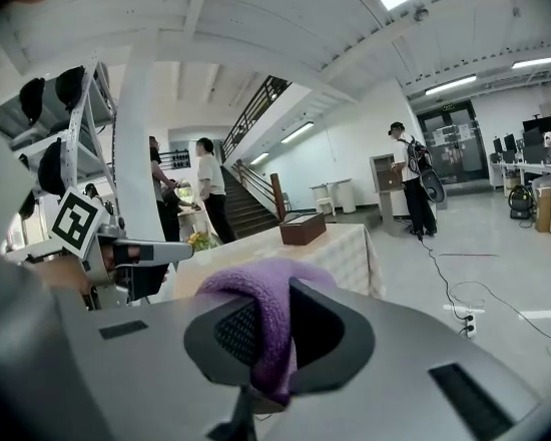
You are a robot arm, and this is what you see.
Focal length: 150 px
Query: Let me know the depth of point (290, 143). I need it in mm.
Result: 4474 millimeters
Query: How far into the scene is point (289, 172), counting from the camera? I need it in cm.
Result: 491.3 centimeters
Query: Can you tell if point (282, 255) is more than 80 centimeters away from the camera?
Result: no
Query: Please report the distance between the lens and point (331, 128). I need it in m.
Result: 3.187 meters
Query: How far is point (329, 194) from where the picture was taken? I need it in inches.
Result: 143.1 inches
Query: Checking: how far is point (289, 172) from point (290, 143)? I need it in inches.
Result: 37.9 inches
